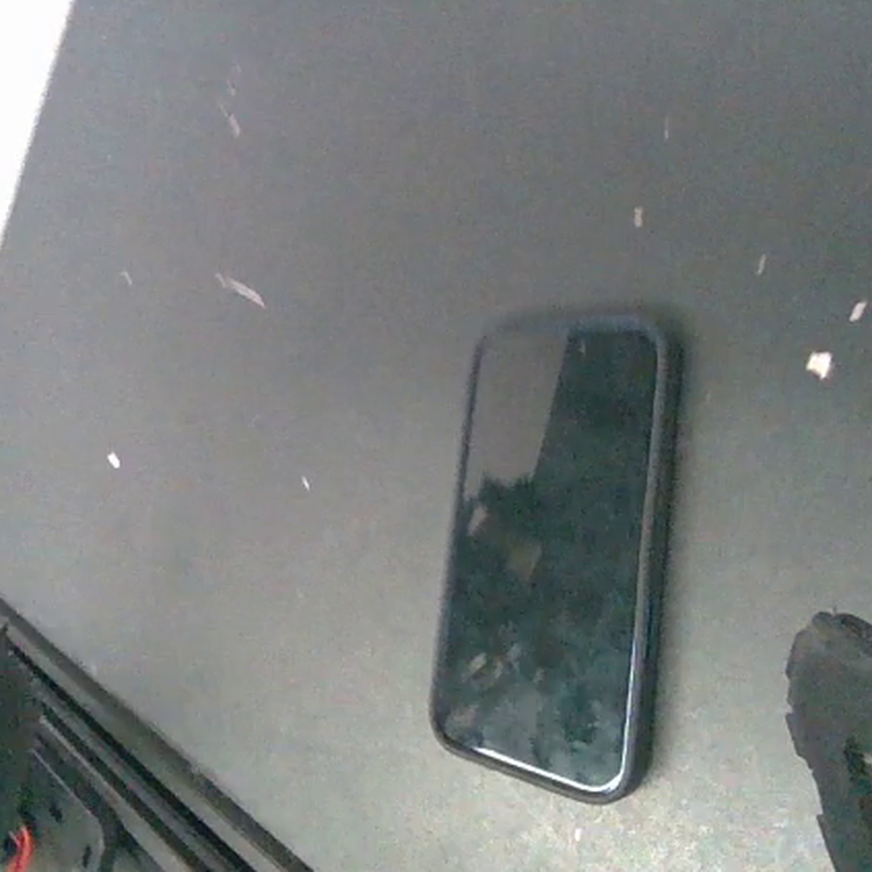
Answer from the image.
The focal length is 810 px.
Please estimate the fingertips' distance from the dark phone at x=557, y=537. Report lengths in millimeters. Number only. 188
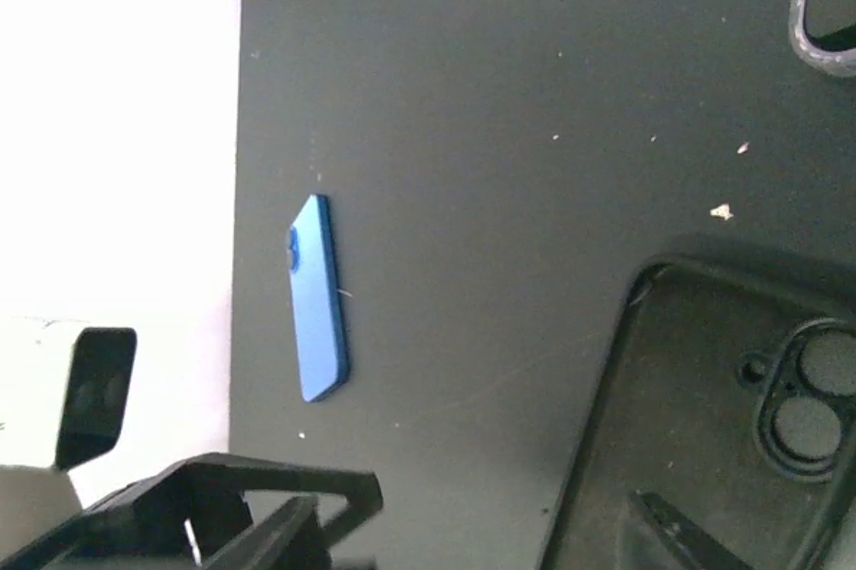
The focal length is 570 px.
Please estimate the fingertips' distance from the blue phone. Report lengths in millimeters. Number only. 346
